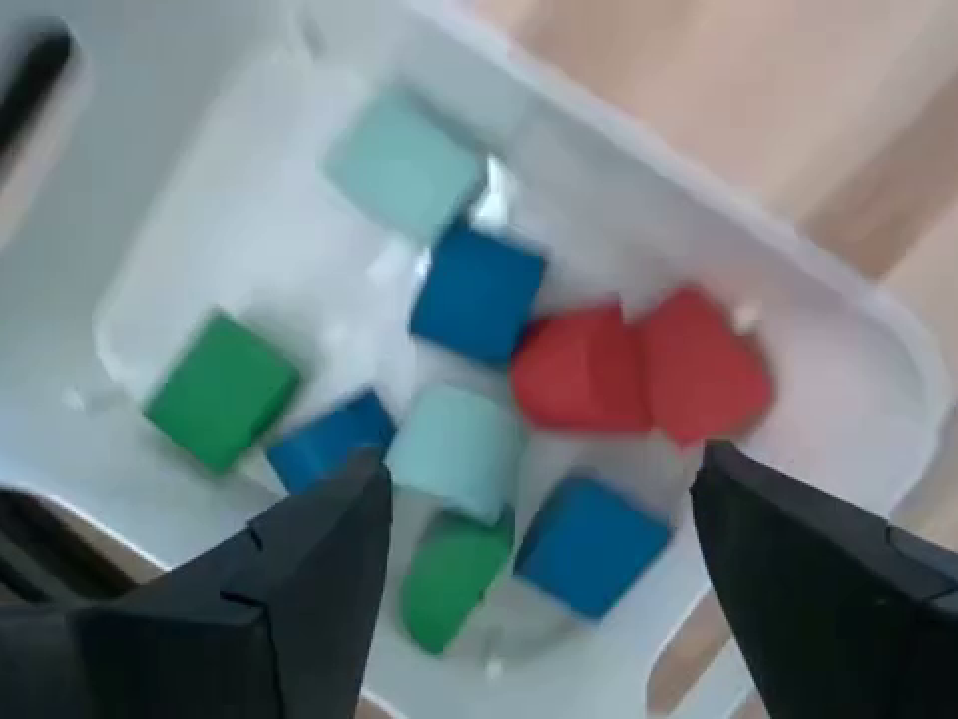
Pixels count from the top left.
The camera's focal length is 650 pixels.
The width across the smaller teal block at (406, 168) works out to 4 cm.
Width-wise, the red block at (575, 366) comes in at 3 cm.
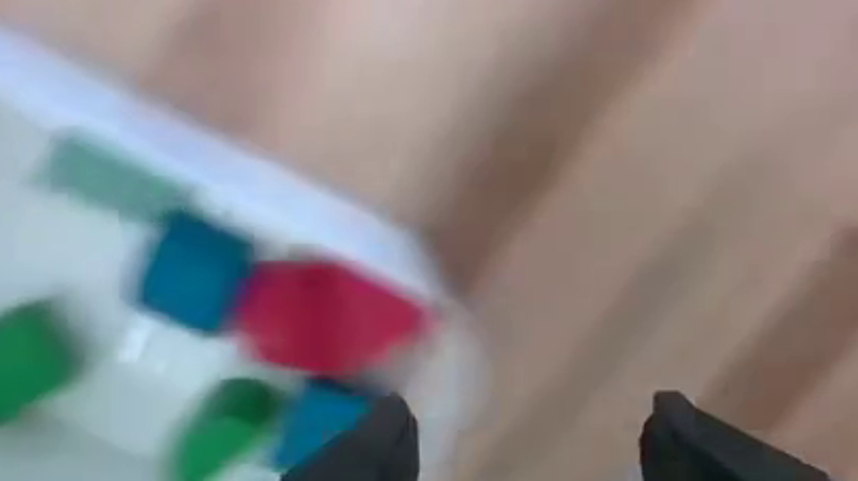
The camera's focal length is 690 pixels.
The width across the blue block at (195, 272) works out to 3 cm.
